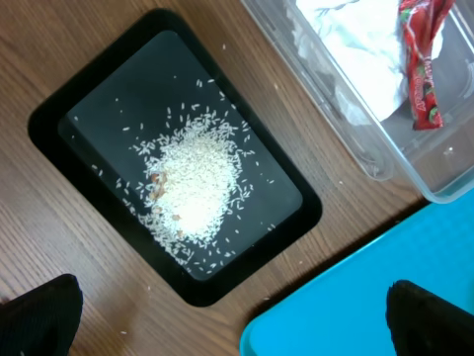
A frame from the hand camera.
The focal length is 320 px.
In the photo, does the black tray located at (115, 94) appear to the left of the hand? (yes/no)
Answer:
Yes.
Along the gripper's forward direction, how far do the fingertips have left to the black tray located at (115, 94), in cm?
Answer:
27.7 centimetres.
